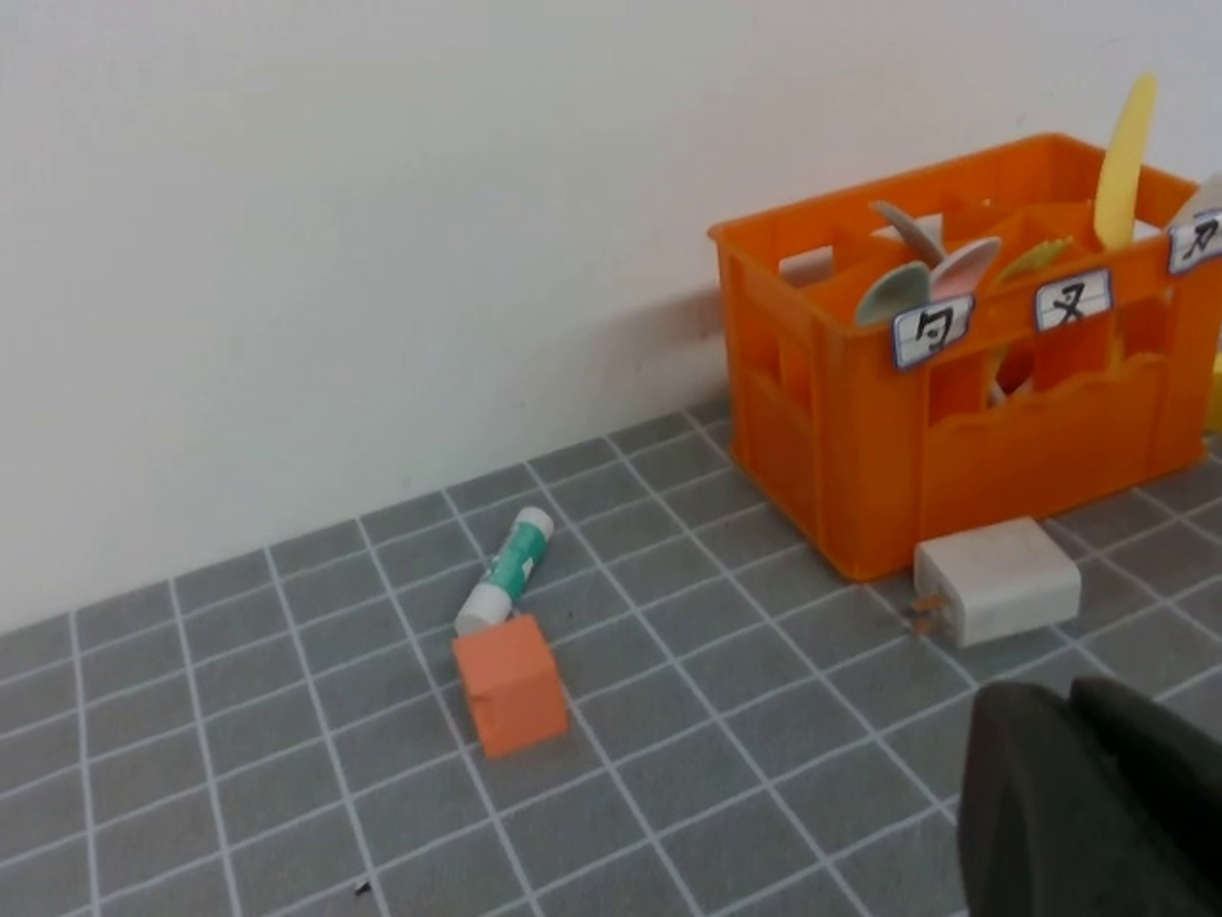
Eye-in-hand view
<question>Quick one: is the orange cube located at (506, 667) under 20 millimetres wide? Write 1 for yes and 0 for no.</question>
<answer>0</answer>
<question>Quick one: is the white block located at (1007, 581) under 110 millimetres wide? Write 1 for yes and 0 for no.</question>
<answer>1</answer>
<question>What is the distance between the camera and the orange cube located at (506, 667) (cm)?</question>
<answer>46.4</answer>
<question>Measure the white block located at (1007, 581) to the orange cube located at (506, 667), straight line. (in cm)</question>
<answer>21.1</answer>
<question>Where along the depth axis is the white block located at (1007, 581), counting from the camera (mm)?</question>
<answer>484</answer>
